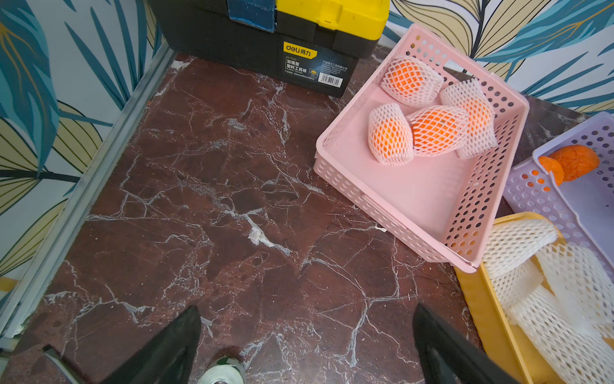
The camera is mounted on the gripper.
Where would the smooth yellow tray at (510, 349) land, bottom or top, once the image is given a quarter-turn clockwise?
bottom
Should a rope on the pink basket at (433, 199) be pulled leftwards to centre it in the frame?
yes
